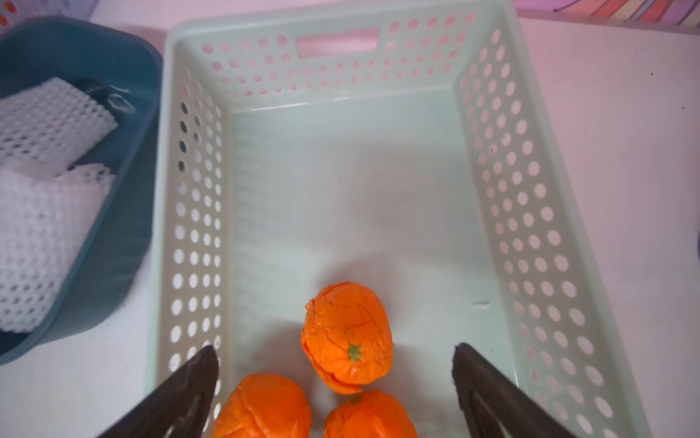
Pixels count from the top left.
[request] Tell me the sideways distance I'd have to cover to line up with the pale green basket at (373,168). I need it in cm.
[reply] 3.2 cm to the right
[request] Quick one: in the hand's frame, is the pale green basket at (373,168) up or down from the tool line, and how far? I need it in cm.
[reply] 2.2 cm up
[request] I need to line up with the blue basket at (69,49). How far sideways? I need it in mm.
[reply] 262 mm to the left
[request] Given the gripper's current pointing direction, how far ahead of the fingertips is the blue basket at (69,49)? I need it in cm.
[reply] 21.5 cm
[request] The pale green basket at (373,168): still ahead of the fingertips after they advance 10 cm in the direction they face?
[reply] yes
